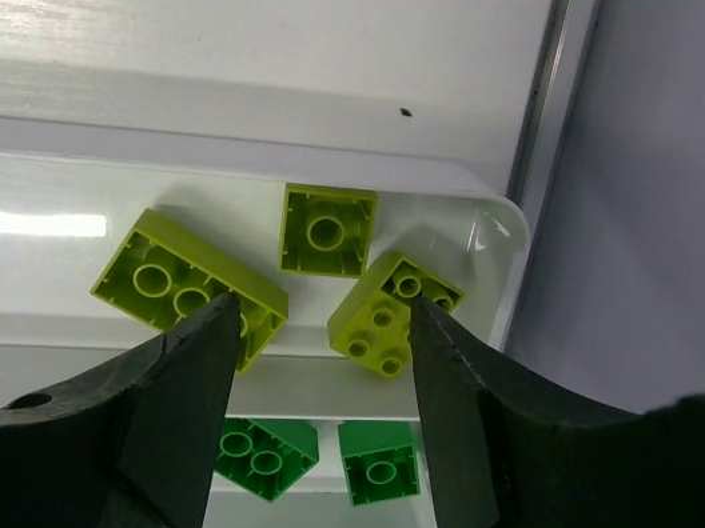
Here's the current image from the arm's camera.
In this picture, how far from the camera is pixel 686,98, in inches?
6.6 inches.
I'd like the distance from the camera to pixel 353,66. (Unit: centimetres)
18.1 centimetres.
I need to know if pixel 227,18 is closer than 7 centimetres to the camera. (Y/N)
N.
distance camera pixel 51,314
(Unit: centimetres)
20.6 centimetres.
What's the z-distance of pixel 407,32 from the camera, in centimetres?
17.8 centimetres.
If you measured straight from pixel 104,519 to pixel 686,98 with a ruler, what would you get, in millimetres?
193 millimetres.
